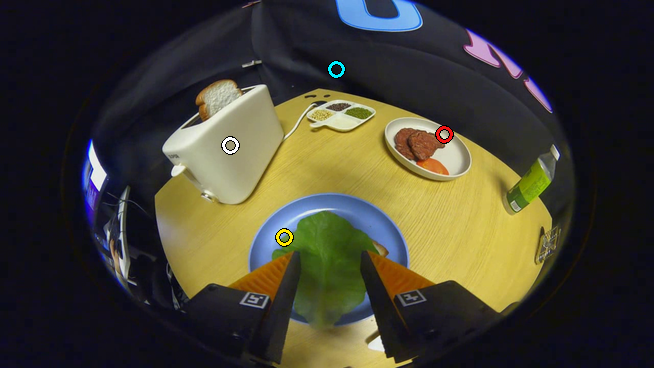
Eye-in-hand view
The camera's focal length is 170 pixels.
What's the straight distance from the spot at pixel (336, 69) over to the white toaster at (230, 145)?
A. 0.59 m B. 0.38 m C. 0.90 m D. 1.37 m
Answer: A.
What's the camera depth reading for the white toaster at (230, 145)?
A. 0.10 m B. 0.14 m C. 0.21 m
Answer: C.
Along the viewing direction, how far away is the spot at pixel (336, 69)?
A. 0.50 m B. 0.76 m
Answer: A.
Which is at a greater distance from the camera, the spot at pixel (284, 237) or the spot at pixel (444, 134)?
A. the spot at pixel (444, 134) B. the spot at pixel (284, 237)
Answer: A.
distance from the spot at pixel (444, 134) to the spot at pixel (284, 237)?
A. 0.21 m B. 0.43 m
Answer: B.
